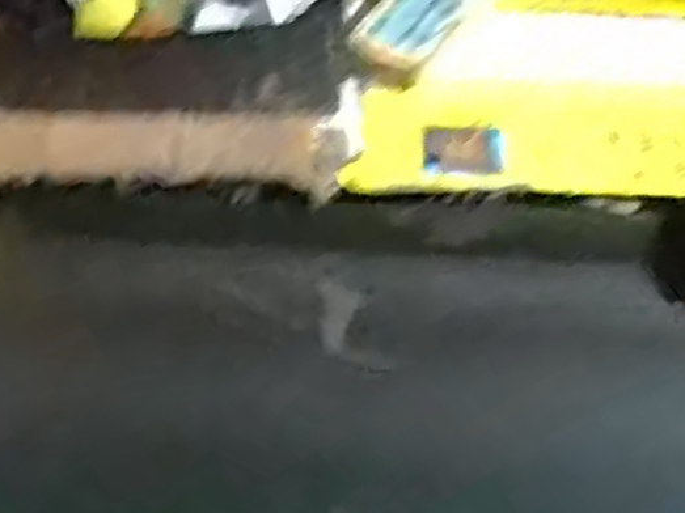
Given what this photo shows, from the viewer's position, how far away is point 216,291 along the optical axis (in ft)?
2.512

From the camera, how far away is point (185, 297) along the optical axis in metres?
0.760

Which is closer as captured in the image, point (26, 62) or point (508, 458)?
point (508, 458)

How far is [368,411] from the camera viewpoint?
28.21 inches

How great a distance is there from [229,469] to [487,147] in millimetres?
329

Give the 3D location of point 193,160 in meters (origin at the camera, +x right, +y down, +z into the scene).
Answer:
(-0.120, -0.077, 0.814)

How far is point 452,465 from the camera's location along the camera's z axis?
0.690 meters

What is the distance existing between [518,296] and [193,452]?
10.41 inches

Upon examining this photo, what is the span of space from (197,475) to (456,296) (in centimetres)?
23.7

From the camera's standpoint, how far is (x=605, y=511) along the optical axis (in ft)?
2.183

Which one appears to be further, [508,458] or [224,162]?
[224,162]

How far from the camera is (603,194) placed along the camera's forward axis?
31.91 inches

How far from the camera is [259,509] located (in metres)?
0.654

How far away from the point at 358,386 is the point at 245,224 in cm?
16.3

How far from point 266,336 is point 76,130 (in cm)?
24.7

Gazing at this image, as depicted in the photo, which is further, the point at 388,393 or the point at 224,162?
the point at 224,162

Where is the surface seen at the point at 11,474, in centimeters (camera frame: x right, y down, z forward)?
(-22.3, 14.6, 67.6)

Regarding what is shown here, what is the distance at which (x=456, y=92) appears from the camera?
825mm

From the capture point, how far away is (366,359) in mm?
741

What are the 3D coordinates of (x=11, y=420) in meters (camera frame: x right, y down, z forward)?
(-0.230, 0.114, 0.699)

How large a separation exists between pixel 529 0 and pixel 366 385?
40.5 centimetres
